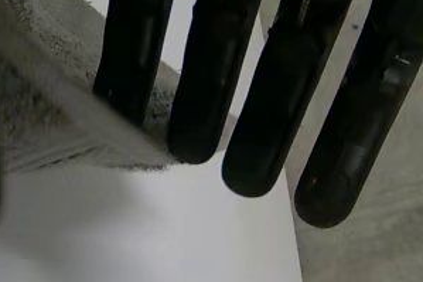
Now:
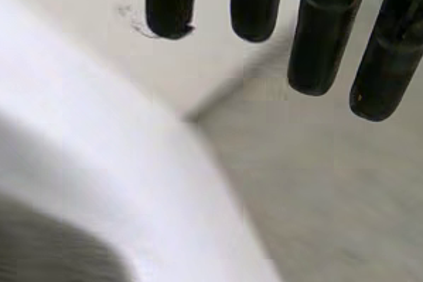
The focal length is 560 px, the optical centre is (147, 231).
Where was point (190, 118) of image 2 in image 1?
out of view
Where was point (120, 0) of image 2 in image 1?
out of view
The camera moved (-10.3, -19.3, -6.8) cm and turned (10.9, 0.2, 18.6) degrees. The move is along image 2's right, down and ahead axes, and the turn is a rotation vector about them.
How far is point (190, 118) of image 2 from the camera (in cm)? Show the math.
In image 1: out of view, so can't triangulate
Depth by eye ≈ 91.7 cm
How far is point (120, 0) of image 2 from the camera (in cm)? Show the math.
In image 1: out of view, so can't triangulate
Depth by eye ≈ 71.1 cm
